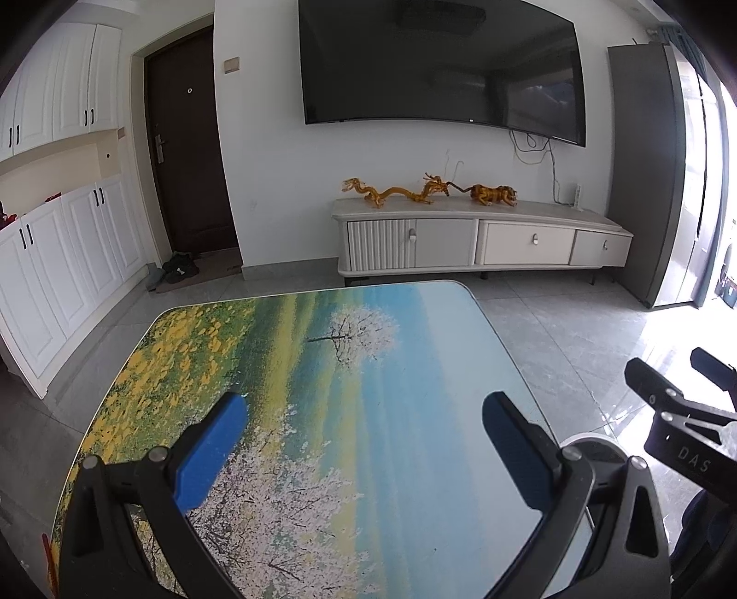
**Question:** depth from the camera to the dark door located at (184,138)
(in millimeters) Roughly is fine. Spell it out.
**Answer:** One thousand five hundred ninety millimetres

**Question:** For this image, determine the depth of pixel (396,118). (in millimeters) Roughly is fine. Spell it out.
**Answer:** One thousand ninety-seven millimetres

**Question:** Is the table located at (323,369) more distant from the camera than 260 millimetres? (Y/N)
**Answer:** Y

